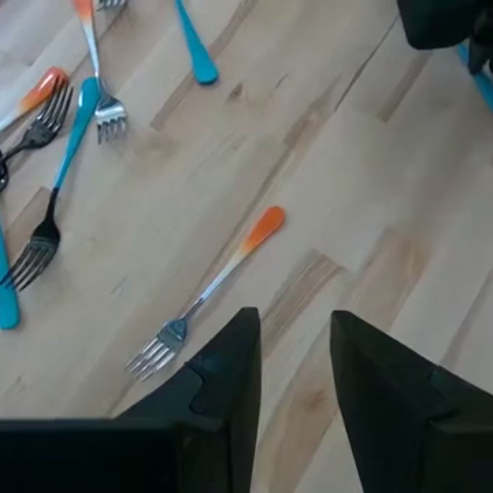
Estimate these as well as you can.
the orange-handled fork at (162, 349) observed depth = 34.2 cm.
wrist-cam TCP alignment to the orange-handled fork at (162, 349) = Left 8.3 cm, then down 13.3 cm.
